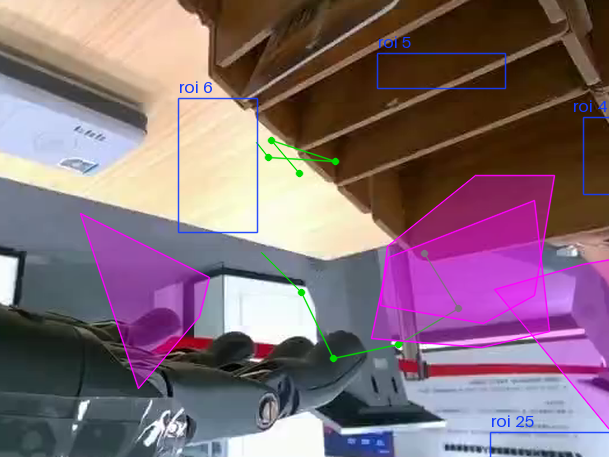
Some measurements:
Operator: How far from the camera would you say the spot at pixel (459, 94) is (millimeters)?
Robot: Looks like 190 mm.
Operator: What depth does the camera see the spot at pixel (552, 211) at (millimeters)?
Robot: Somewhere near 210 mm.
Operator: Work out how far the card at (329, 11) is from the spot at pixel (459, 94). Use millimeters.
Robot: 71 mm
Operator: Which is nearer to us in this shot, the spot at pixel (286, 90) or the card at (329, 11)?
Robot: the card at (329, 11)
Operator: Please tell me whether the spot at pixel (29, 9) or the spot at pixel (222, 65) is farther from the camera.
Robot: That's the spot at pixel (29, 9).
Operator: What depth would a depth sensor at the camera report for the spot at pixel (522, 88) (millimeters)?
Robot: About 175 mm.
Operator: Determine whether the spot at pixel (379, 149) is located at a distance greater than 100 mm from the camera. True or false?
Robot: true
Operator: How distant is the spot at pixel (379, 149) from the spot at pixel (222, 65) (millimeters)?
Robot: It's about 71 mm.
